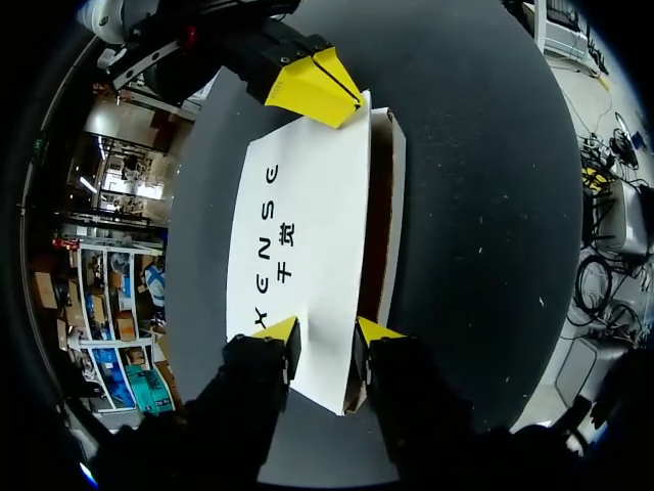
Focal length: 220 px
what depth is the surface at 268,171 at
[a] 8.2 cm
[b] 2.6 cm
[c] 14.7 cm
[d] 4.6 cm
c

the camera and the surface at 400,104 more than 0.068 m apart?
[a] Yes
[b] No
a

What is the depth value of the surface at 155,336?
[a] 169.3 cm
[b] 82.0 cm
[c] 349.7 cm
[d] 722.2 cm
a

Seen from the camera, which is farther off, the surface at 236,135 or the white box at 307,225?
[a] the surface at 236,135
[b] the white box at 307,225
a

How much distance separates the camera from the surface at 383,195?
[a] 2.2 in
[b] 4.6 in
b

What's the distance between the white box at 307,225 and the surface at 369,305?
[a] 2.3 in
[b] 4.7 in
a

